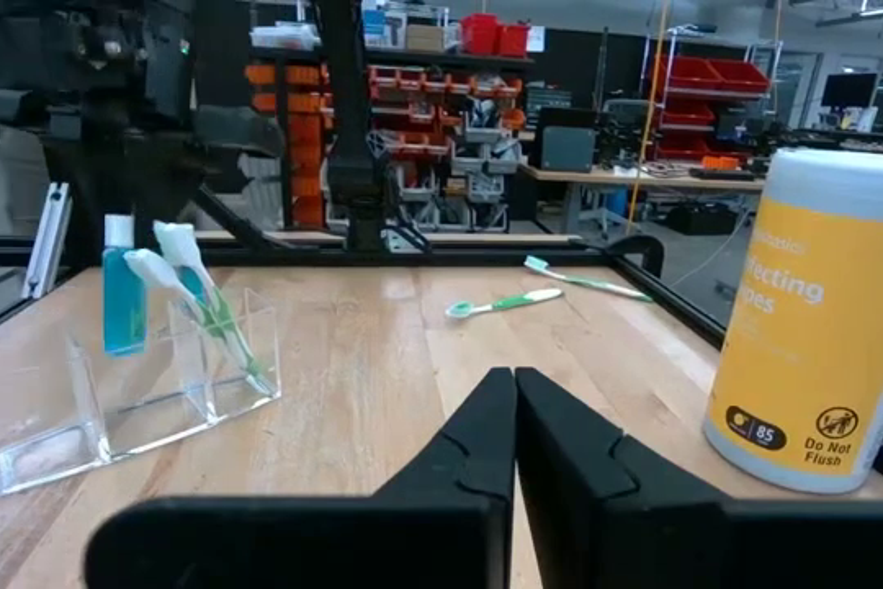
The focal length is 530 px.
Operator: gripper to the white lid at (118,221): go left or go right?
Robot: left
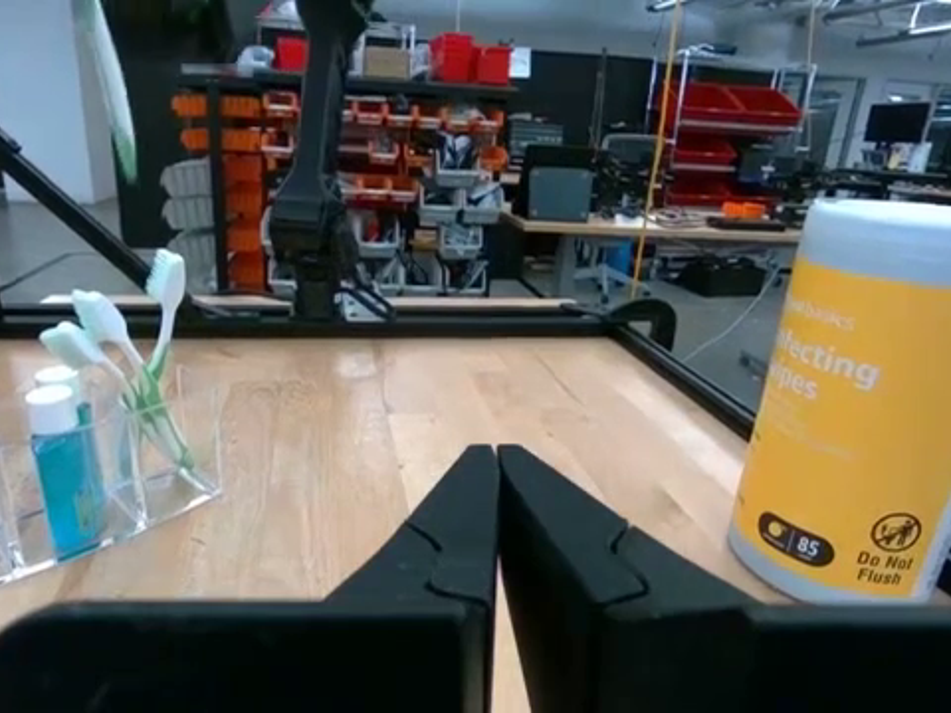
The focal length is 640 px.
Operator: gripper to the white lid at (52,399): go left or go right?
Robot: left
